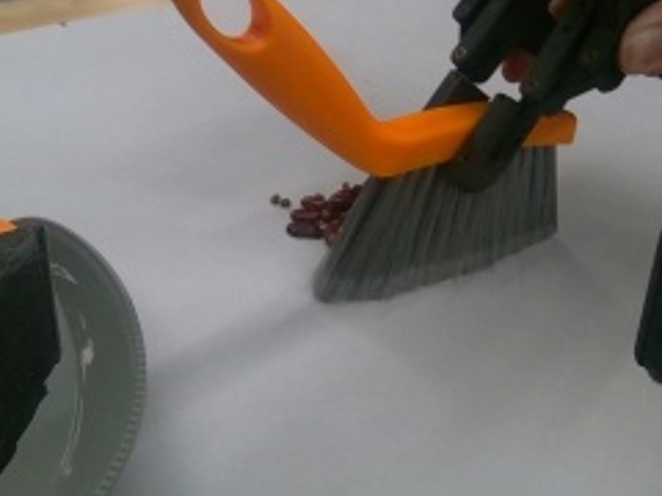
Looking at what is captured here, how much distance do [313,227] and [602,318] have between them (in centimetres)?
13.9

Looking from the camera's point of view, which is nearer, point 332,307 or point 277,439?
point 277,439

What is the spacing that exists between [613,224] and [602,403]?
0.456 ft

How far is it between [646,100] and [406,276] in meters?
0.36

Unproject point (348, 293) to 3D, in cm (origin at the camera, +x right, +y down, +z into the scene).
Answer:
(0.7, 1.9, 25.8)

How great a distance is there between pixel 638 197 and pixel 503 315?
0.547 ft

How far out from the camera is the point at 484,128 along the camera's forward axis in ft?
0.78

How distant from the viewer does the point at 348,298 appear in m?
0.26

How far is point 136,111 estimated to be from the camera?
0.34 m

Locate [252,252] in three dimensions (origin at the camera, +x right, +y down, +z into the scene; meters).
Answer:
(-0.036, 0.002, 0.269)

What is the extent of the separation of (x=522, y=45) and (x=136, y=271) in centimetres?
19.2

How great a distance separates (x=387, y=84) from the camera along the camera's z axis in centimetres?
43.8

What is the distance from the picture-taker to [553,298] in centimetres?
28.7

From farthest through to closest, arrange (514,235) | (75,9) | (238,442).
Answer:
1. (75,9)
2. (514,235)
3. (238,442)

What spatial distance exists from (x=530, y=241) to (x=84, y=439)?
0.23 metres

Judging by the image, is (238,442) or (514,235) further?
(514,235)

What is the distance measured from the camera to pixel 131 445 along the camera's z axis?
0.507 ft

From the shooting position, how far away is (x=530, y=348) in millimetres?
259

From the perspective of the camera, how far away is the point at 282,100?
0.20 meters

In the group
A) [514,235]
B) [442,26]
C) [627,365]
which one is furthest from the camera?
[442,26]

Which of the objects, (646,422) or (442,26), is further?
(442,26)

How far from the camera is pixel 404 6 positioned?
590 millimetres

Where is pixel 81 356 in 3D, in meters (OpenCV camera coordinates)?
(-0.087, 0.038, 0.202)
